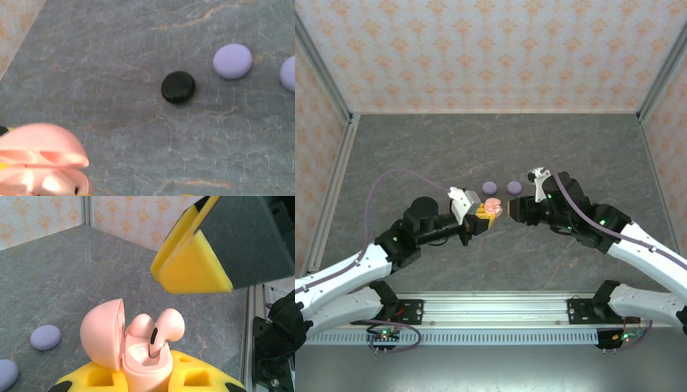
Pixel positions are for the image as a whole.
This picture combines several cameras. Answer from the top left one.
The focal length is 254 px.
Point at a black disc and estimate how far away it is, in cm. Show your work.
Location: (178, 87)
Edges: (161, 87), (195, 87)
Apparent size = 195 - 161 = 34 px
Actual size: about 4.9 cm
Depth = focal length * actual size / apparent size = 254 * 4.9 / 34 = 36.6 cm
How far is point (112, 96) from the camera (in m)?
0.429
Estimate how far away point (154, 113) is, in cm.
37.8
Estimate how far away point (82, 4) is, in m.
0.569
